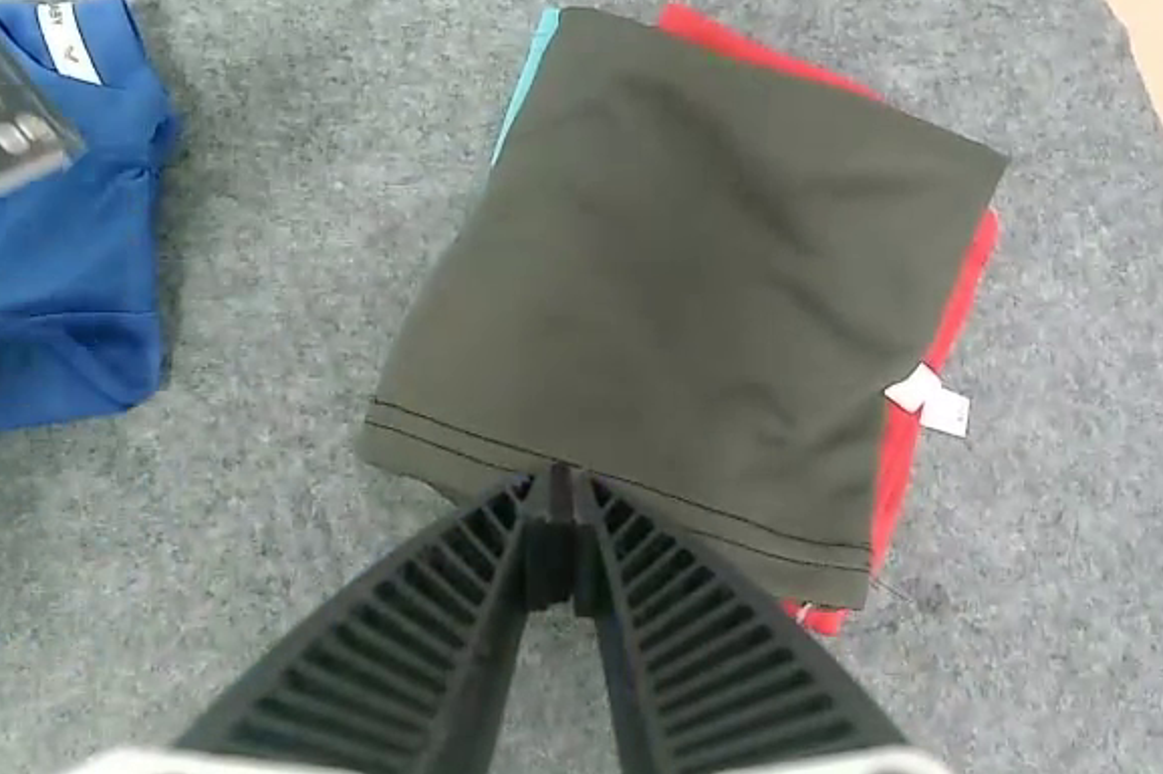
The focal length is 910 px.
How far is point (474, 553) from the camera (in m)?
0.115
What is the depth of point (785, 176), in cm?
29.4
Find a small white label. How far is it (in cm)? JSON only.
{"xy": [924, 400], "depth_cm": 29.1}
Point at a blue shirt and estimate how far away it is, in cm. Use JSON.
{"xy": [59, 265], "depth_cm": 28.9}
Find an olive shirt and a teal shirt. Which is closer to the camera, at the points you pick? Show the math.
Olive shirt: at (714, 285), depth ≈ 28.7 cm
Teal shirt: at (529, 83), depth ≈ 31.9 cm
Compare the depths: 28.7 < 31.9
Closer: olive shirt
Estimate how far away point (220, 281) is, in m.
0.314
